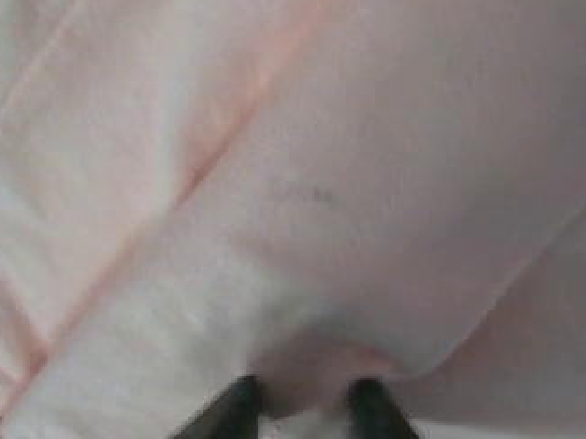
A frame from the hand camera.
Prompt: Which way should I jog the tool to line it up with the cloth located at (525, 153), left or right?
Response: Right

